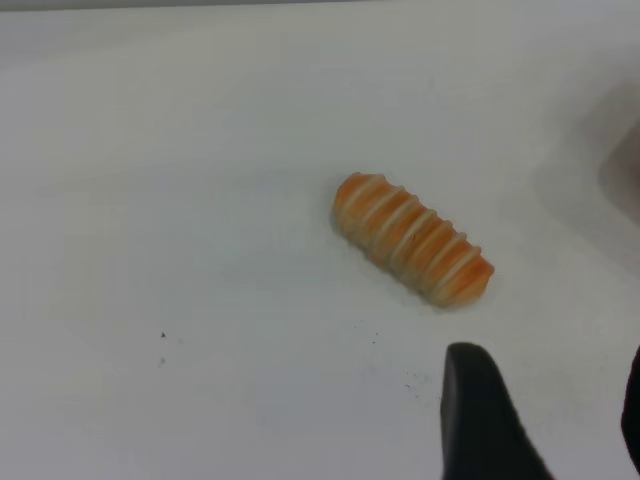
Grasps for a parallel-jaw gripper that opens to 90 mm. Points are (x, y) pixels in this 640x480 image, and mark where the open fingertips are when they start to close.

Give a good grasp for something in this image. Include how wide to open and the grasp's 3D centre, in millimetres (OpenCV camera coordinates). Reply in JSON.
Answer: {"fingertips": [[392, 286], [424, 202]], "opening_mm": 88, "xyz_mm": [70, -4, 519]}

